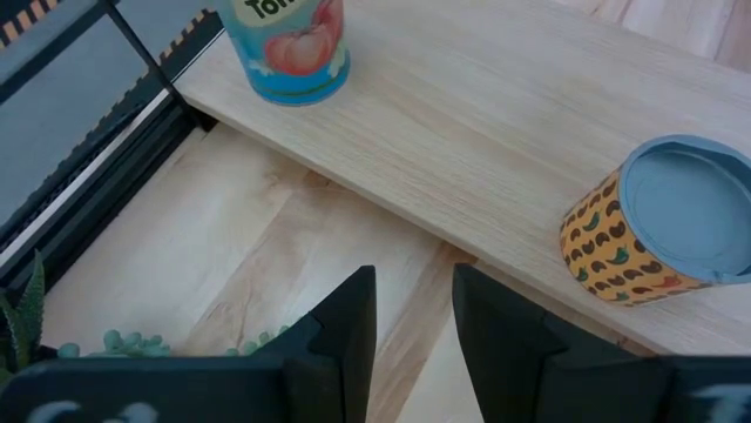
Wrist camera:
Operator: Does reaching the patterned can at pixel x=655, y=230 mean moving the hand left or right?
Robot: right
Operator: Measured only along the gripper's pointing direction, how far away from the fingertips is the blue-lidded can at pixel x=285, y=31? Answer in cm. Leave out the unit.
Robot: 11.0
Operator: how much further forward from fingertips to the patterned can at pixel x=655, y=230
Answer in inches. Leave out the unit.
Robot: 1.8
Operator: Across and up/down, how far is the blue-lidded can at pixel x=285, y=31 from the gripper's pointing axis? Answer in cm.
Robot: 5.7 to the left and 7.7 up
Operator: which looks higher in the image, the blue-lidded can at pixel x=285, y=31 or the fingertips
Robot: the blue-lidded can at pixel x=285, y=31
